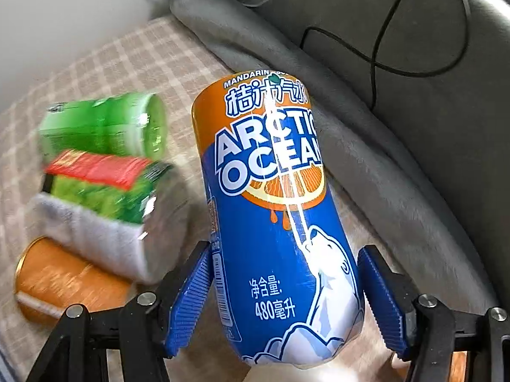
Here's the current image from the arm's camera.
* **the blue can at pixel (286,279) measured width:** 5cm
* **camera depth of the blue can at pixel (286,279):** 9cm
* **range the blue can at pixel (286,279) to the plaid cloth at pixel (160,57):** 31cm
